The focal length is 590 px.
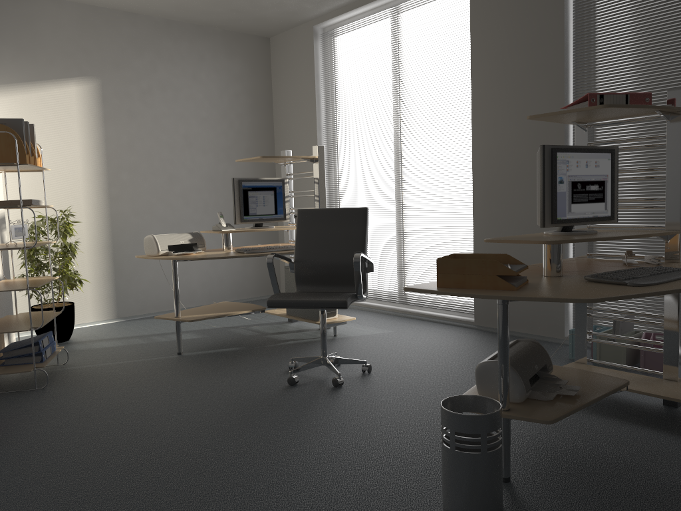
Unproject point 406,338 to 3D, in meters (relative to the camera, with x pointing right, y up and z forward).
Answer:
(0.52, -0.65, 4.64)

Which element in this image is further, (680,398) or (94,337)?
(94,337)

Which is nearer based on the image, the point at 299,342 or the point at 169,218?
the point at 299,342

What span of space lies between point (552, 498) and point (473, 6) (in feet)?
12.5

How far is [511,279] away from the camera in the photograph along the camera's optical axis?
2.29 m

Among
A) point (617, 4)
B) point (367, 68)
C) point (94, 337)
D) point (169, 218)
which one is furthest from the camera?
point (169, 218)

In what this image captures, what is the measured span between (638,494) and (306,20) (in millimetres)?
5421

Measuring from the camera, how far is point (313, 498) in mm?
2173

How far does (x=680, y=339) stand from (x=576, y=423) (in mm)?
696

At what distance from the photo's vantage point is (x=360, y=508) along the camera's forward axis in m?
2.09

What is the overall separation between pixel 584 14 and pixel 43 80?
448 centimetres

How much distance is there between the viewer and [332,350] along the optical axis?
170 inches

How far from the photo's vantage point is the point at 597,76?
4029mm

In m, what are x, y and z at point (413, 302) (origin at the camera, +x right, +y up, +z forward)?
(0.69, -0.44, 5.51)

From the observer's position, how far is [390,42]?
5.48m

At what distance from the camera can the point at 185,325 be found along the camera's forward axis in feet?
18.0

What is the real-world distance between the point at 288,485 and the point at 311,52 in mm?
4978

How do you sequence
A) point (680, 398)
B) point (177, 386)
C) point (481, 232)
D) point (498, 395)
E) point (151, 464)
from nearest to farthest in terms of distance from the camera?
point (498, 395)
point (151, 464)
point (680, 398)
point (177, 386)
point (481, 232)

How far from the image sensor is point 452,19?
4.92 m

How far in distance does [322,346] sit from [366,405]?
2.11ft

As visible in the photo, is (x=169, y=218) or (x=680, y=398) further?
(x=169, y=218)

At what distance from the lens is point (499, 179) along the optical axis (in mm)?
4612

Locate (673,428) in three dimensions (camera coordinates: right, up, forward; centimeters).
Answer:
(152, -79, 269)
